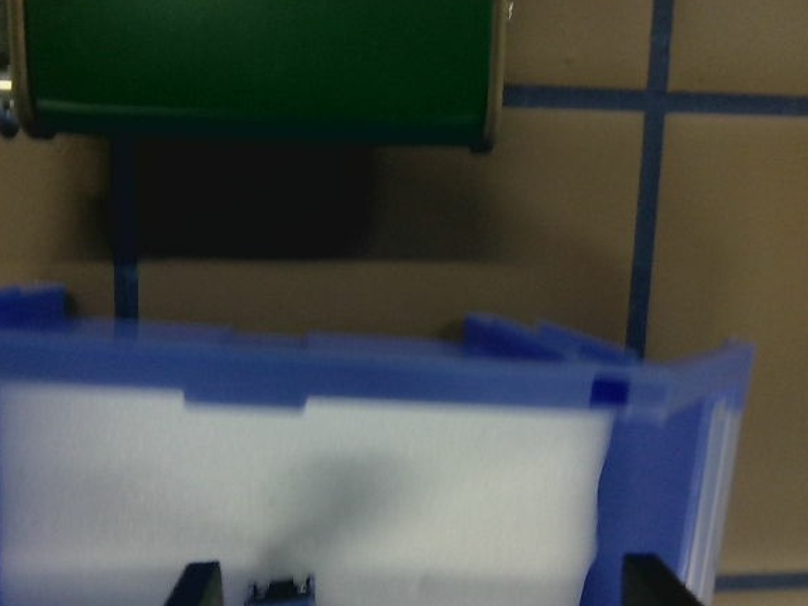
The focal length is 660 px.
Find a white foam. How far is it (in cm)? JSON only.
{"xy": [440, 519], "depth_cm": 28.9}
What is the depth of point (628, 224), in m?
0.307
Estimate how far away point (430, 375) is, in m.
0.167
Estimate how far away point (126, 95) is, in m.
0.212
